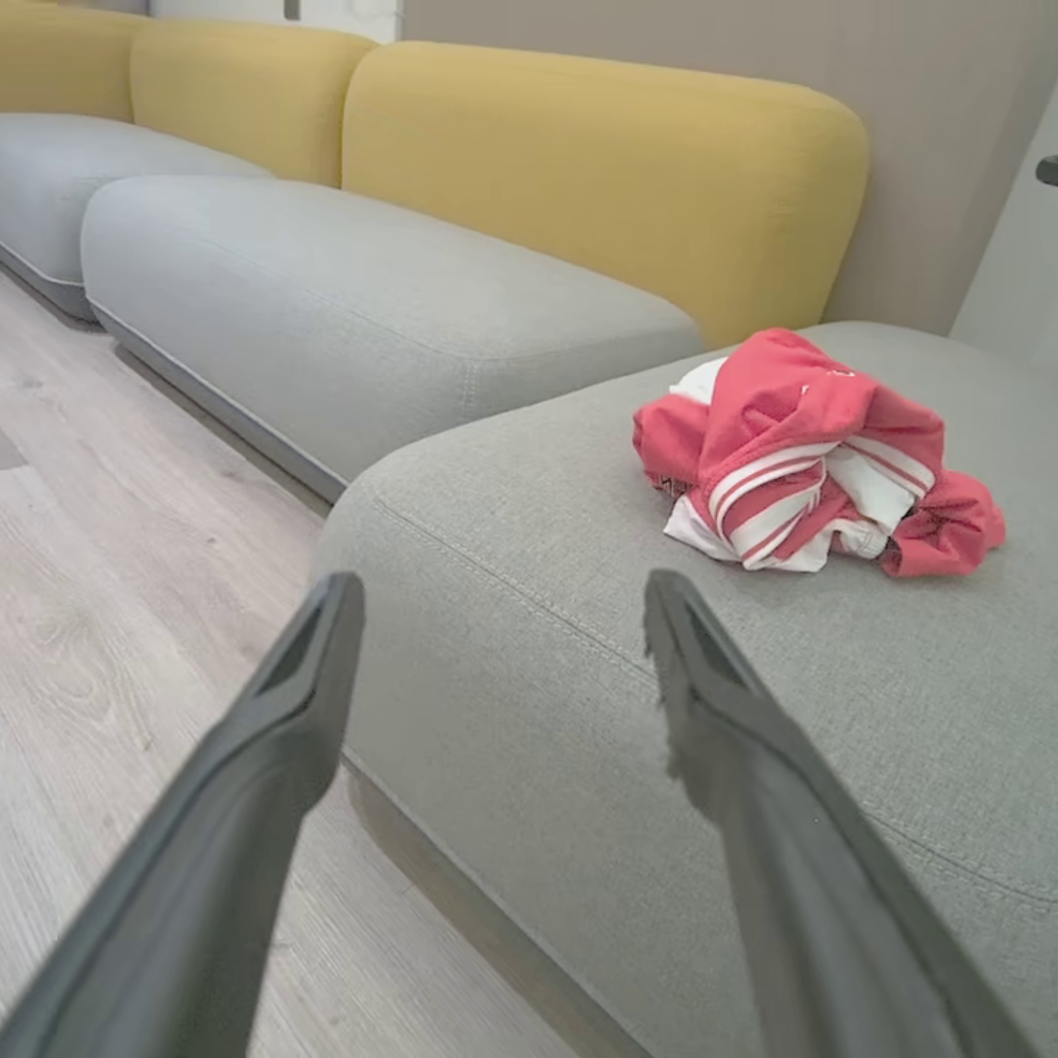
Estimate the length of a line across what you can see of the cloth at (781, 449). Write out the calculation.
Real span ≈ 18.8 cm
Edges: (634, 444), (942, 456)
Apparent span = √((942 − 634)² + (456 − 444)²) = 308 px
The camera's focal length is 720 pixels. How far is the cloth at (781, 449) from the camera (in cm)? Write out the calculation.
Distance = focal length × real span ÷ apparent span = 720 × 18.8 ÷ 308 = 43.9 cm
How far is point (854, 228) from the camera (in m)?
1.27
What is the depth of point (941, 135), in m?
1.15
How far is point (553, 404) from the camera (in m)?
0.66
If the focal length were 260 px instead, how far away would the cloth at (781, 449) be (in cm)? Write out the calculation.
Distance = focal length × real span ÷ apparent span = 260 × 18.8 ÷ 308 = 15.9 cm
